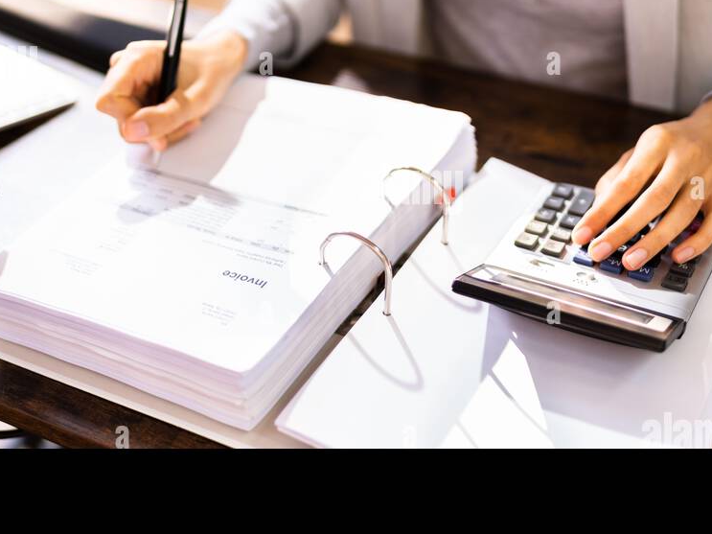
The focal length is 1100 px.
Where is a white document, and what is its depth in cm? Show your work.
Location: (228, 243)
Opposite edges: (0, 337), (471, 127)
Apparent span = sqrt((471 - 0)^2 + (337 - 127)^2) = 516 px
True span ≈ 33.8 cm
Depth = focal length * true span / apparent span = 1100 * 33.8 / 516 = 72.1 cm
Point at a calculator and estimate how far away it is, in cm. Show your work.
Location: (588, 284)
Opposite edges: (489, 256), (696, 298)
Apparent span = sqrt((696 - 489)^2 + (298 - 256)^2) = 211 px
True span ≈ 13.2 cm
Depth = focal length * true span / apparent span = 1100 * 13.2 / 211 = 68.8 cm
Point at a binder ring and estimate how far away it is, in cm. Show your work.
Location: (374, 251)
Opposite edges: (333, 232), (393, 285)
Apparent span = sqrt((393 - 333)^2 + (285 - 232)^2) = 80 px
True span ≈ 5.0 cm
Depth = focal length * true span / apparent span = 1100 * 5.0 / 80 = 68.8 cm
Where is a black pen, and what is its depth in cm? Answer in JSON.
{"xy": [173, 41], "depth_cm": 84.4}
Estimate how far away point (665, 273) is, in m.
0.701
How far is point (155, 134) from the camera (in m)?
0.820
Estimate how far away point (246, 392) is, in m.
0.639
